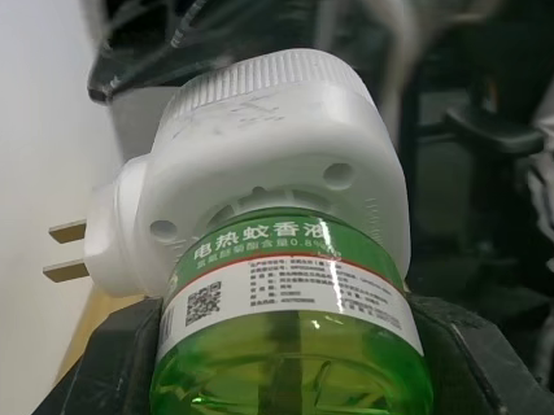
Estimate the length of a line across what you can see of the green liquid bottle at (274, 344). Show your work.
Real size ≈ 3.7 cm
Edge pixels: (160, 344), (419, 344)
Apparent size = 419 − 160 = 259 px
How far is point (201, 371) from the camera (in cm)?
6.9
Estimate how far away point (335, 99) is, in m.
0.092
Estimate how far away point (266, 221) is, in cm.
8.0
